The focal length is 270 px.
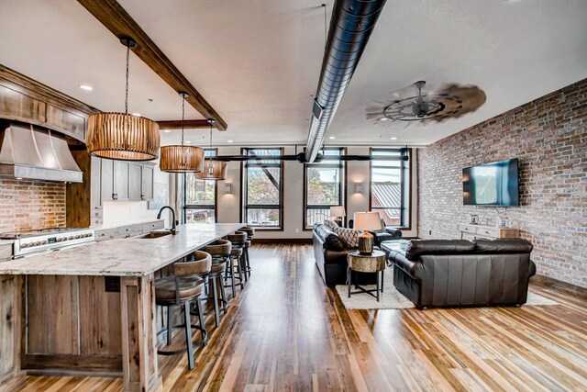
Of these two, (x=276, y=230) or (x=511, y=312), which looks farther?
(x=276, y=230)

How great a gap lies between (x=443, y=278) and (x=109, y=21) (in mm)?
4354

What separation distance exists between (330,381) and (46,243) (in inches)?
158

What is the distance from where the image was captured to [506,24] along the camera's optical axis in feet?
8.08

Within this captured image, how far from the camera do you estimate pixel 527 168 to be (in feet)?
15.3

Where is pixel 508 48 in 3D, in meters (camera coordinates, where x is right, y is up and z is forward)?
(2.26, 1.55, 2.85)

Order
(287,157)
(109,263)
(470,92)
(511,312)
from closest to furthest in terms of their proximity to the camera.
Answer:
(109,263) → (511,312) → (470,92) → (287,157)

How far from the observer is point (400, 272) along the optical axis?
156 inches

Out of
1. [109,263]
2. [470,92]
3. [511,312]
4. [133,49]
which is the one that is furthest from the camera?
[470,92]

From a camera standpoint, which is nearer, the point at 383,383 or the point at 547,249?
the point at 383,383

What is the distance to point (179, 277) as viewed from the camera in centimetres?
212

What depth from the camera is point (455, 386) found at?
6.64 ft

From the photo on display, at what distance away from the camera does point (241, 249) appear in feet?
13.2

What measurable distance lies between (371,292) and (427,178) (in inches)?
215

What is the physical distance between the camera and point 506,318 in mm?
3199

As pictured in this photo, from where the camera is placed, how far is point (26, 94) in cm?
351

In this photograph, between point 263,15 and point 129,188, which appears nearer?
point 263,15

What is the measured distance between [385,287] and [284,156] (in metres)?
4.66

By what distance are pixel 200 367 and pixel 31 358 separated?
1290 millimetres

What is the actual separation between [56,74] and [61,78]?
4.4 inches

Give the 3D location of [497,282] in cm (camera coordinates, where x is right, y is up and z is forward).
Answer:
(261, -110, 347)

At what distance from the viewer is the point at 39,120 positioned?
147 inches

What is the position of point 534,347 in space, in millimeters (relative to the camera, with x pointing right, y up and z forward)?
(2258, -1419, 2545)
